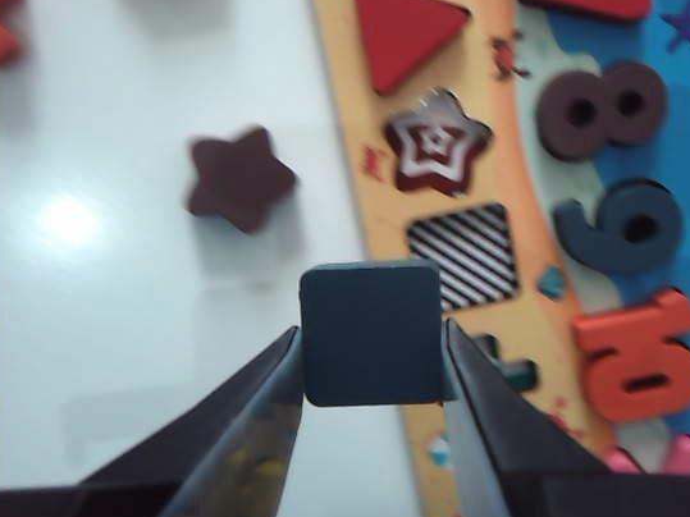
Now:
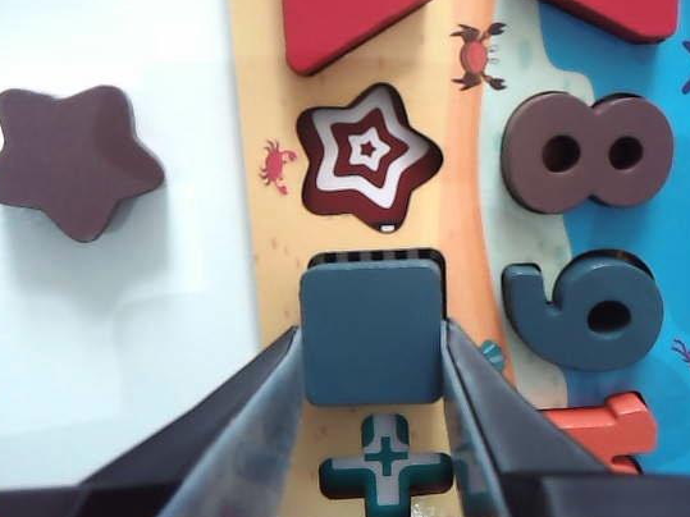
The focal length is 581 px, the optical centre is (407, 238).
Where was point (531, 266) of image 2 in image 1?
[573, 203]
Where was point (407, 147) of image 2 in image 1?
[465, 133]
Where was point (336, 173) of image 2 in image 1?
[415, 161]
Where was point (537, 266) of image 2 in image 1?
[577, 202]
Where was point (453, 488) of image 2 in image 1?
[541, 386]
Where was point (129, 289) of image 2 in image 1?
[286, 268]
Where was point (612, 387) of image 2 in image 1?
[654, 285]
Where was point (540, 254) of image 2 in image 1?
[579, 191]
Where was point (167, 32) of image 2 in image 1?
[286, 83]
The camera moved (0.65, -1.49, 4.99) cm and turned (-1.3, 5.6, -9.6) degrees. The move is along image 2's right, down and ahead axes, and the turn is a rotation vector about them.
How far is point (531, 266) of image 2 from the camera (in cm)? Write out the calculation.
Match in image 1: (573, 203)
Lens distortion: small
Corrected for the turn = (573, 203) rotated by (1.3, -5.6, 9.6) degrees = (518, 214)
Parallax in y = 214 - 266 = -52 px
Pixels from centre = 214 - 238 = -24 px
Depth = (focal length * move down - pixels from centre * move ahead) / parallax = (581 * (-1.49) - (-24) * 4.99) / (-52) = (-865.69 - (-119.76)) / (-52) = -745.93 / (-52) = 14.3 cm
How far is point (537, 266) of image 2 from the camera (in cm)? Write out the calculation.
Match in image 1: (577, 202)
Lens distortion: small
Corrected for the turn = (577, 202) rotated by (1.3, -5.6, 9.6) degrees = (522, 213)
Parallax in y = 213 - 266 = -53 px
Pixels from centre = 213 - 238 = -25 px
Depth = (focal length * move down - pixels from centre * move ahead) / parallax = (581 * (-1.49) - (-25) * 4.99) / (-53) = (-865.69 - (-124.75)) / (-53) = -740.94 / (-53) = 14.0 cm
